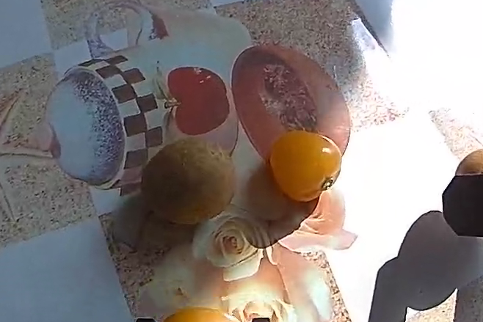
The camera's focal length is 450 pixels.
If a line-scan sensor read this frame column by column starting from the right edge, which would it capture first, the tan round fruit at 189,183 or the yellow tomato at 303,160?
Answer: The yellow tomato
If paper is unrolled rightward across the image from beyond both, which of the yellow tomato at 303,160 or the tan round fruit at 189,183 vanishes under it second?
Answer: The yellow tomato
